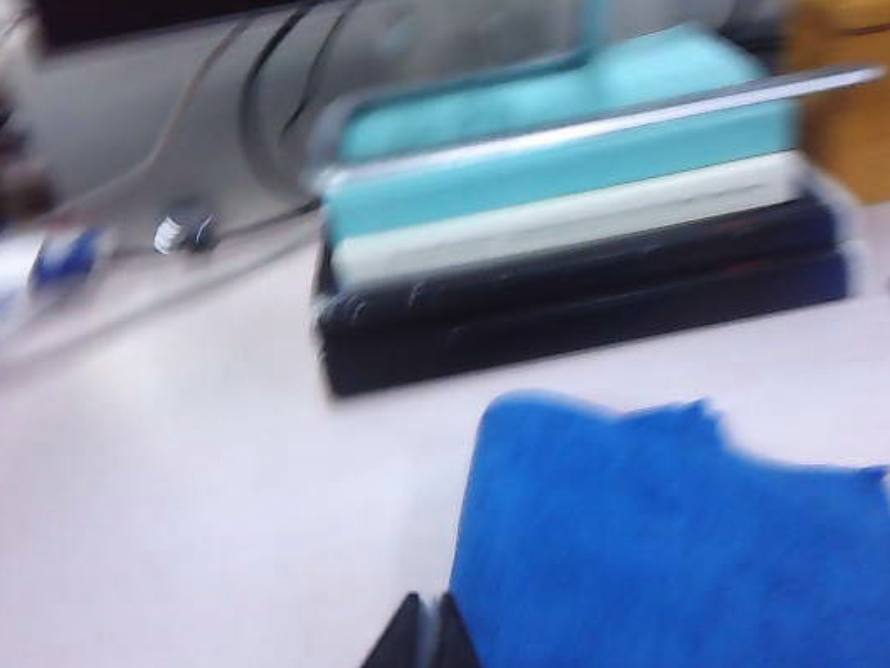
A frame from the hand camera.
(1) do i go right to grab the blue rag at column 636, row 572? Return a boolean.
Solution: True
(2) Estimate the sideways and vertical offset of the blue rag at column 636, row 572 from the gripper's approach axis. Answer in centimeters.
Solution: Right: 5.5 cm; down: 14.1 cm
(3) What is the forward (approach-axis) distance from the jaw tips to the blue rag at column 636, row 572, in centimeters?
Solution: 12.1 cm
